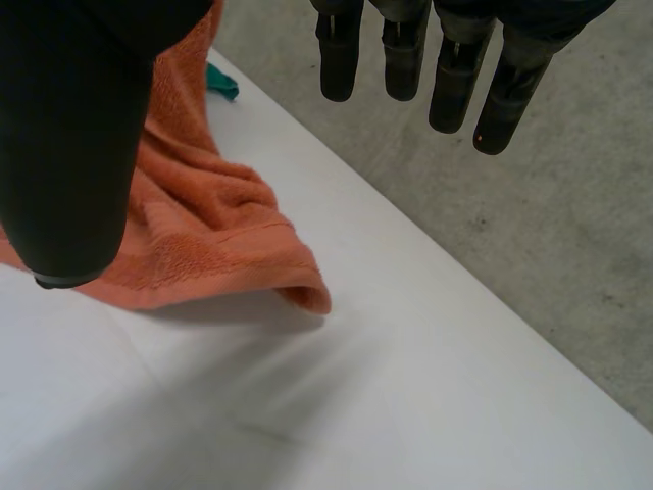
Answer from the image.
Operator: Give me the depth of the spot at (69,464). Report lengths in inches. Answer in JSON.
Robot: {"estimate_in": 7}
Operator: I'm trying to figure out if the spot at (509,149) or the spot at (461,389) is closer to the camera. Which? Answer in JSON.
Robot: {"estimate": "spot at (461,389)"}
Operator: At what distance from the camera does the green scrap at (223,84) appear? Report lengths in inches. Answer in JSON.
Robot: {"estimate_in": 25}
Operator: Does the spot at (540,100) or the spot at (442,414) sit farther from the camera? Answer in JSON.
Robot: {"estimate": "spot at (540,100)"}
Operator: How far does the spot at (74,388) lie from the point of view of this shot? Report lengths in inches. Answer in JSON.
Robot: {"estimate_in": 8}
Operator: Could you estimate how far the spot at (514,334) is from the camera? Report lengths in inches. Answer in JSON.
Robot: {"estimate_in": 22}
